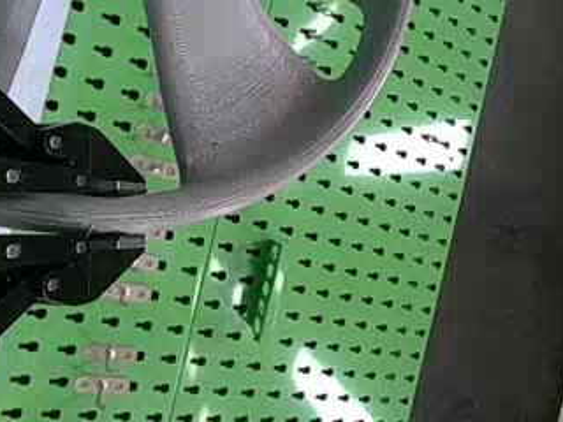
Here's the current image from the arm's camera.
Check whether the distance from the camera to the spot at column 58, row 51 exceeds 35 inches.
Nope.

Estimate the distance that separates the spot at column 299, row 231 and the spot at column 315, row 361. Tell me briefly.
~9.9 inches

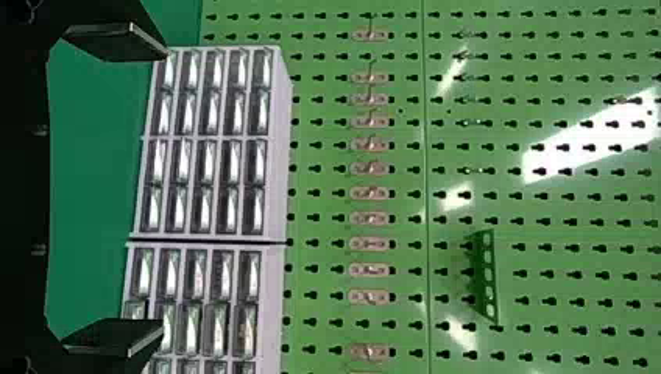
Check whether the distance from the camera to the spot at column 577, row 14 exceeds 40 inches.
Nope.

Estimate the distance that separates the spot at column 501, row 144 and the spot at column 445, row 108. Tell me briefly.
~5.2 inches

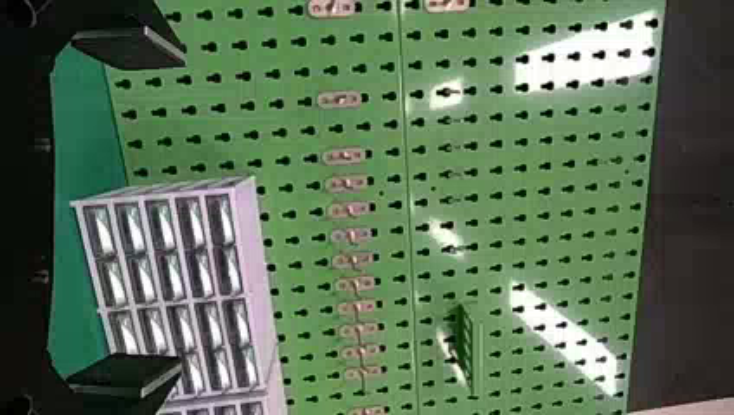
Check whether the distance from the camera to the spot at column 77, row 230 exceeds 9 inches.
Yep.

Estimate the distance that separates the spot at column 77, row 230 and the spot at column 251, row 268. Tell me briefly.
~9.5 inches

